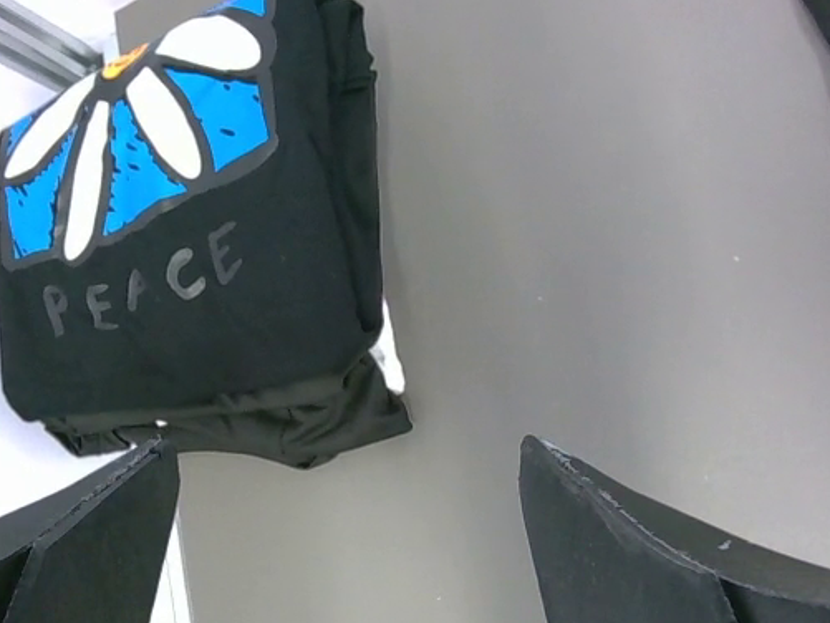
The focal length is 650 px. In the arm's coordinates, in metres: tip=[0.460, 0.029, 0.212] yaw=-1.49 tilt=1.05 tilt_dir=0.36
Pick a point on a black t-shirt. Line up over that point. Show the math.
Black t-shirt: pixel (188, 252)
Spot straight below the gripper: (515, 448)
Offset right in the picture ≈ -0.143 m
Offset up in the picture ≈ 0.097 m
Picture right, in the arm's axes = (cos(yaw), sin(yaw)) = (cos(-1.49), sin(-1.49)) = (0.081, -0.997)
Picture up, in the arm's axes = (-sin(yaw), cos(yaw)) = (0.997, 0.081)
Move = offset right × picture right + offset up × picture up = -0.143 × (0.081, -0.997) + 0.097 × (0.997, 0.081) = (0.085, 0.150) m
Goal = tip + move = (0.460, 0.029) + (0.085, 0.150) = (0.545, 0.179) m
Distance to move = √(0.085² + 0.150²) = 0.172 m
Lined up already (within 0.02 m)? 0.172 ≥ 0.02, so no
